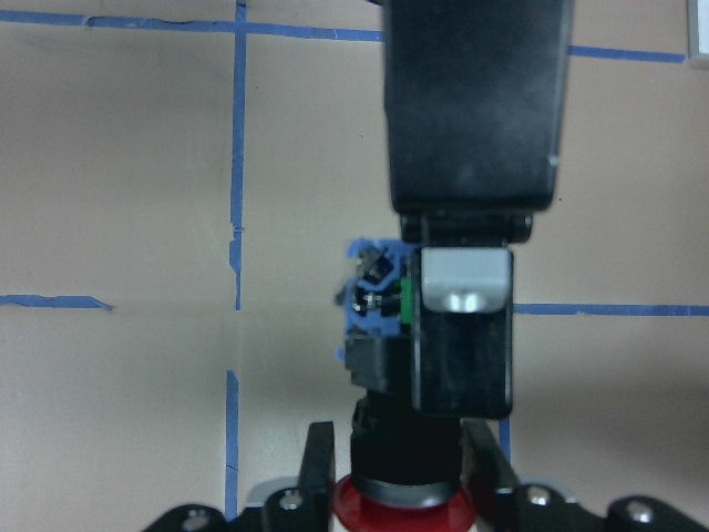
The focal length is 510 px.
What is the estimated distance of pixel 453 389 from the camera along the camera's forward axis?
0.353 ft

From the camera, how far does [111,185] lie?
43.9 cm

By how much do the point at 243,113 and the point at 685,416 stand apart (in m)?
0.49

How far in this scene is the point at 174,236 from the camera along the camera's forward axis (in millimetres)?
442

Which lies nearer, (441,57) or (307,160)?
(441,57)

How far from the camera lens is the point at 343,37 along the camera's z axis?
46.7cm

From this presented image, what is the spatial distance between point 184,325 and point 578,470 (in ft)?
1.24

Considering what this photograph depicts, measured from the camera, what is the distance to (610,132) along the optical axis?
48.9 cm

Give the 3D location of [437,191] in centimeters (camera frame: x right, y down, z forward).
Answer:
(1.5, -1.4, 10.0)

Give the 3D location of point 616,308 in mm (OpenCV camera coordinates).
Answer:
(240, 41, 479)

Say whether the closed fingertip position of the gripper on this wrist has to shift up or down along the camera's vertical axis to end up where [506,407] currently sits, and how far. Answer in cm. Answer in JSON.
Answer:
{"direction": "up", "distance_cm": 2.9}

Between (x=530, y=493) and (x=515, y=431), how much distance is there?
37.9cm

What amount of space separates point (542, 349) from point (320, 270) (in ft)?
0.71

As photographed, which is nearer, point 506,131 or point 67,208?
point 506,131

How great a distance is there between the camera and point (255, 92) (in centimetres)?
45.6

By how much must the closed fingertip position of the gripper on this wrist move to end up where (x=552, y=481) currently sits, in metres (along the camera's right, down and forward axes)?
(0.163, 0.138, 0.303)

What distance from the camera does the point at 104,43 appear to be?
0.45 metres

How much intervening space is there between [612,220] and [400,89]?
1.471 ft

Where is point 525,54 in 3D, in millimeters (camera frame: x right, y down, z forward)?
(30, -38, 92)

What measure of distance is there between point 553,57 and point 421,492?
0.323 feet

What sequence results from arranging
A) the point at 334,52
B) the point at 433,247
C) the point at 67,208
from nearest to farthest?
the point at 433,247 < the point at 67,208 < the point at 334,52

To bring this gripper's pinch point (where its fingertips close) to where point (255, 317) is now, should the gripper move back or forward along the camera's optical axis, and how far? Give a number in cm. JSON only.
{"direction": "forward", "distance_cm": 28.5}

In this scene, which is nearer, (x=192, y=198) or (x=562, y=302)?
(x=192, y=198)

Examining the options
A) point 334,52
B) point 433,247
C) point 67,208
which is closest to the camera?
point 433,247

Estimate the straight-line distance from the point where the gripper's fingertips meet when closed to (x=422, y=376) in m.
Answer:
0.07

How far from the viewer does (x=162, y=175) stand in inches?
17.48

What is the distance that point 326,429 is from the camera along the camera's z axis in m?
0.15
